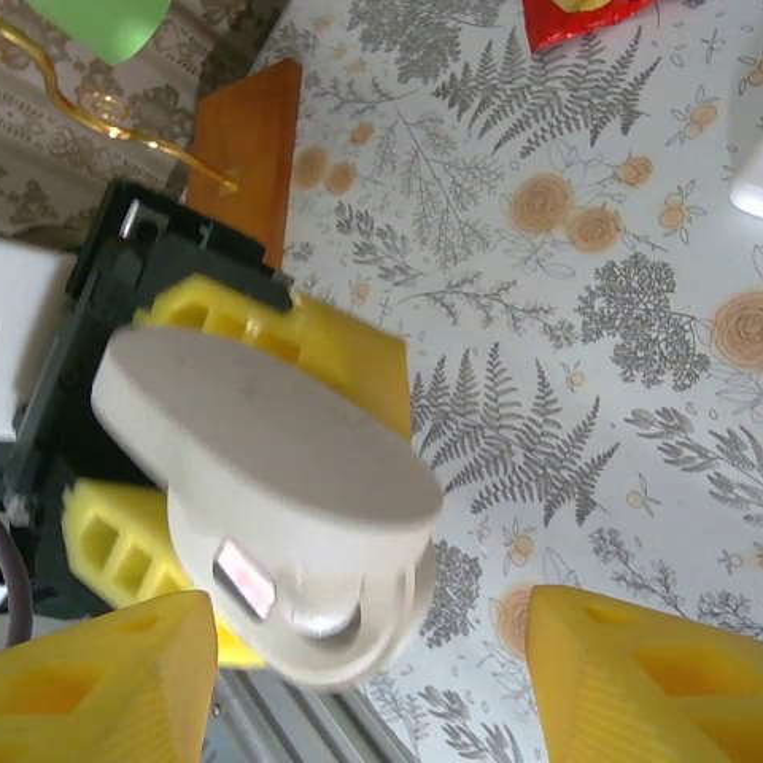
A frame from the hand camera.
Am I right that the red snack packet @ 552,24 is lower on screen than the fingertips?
No.
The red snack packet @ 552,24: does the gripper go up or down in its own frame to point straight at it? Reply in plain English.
In the end effector's frame, the vertical direction toward the red snack packet @ 552,24 is up.
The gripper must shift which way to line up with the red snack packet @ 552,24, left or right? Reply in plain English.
Relative to my fingers, the red snack packet @ 552,24 is on my right.
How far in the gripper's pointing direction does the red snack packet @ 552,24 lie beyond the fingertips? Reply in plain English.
Only counting the approach direction, the red snack packet @ 552,24 is forward of the fingertip plane by 0.385 m.
